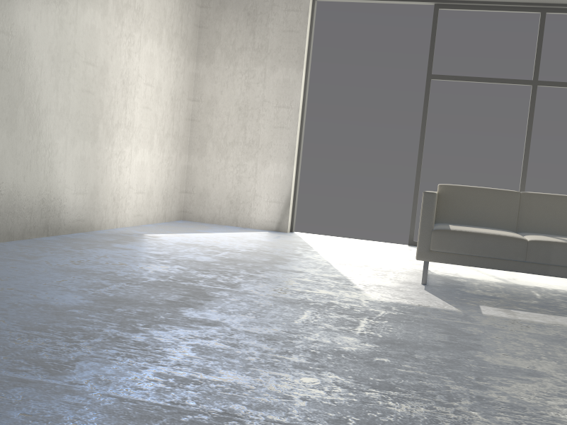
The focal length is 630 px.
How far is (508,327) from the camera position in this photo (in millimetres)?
2938

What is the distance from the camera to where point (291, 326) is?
2.56 meters

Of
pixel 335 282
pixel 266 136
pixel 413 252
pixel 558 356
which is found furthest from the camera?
pixel 266 136

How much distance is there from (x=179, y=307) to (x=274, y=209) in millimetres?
3972

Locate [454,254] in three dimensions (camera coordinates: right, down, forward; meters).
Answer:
(1.07, 0.27, 3.92)

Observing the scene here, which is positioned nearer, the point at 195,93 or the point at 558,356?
the point at 558,356

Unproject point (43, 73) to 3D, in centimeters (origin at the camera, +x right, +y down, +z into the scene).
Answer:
(-163, -95, 430)

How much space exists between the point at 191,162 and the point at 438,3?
3.05 meters

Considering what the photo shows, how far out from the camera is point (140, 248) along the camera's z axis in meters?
4.39

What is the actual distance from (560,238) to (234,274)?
2039 mm

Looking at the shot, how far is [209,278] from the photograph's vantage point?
11.4ft

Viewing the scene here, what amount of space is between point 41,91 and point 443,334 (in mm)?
3145

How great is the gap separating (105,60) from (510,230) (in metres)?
3.37

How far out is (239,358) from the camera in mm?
2061

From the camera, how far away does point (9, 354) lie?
189 centimetres

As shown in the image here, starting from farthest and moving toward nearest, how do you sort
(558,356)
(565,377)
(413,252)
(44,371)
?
(413,252)
(558,356)
(565,377)
(44,371)

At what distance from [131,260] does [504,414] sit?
8.54 feet

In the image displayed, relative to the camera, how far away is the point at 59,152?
456 cm

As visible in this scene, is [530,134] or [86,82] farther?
[530,134]

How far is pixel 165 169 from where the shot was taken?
634cm

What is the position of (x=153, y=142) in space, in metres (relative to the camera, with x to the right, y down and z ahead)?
(-1.24, -0.67, 6.03)

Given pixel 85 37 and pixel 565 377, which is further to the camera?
pixel 85 37

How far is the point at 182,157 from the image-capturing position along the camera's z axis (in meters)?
6.72
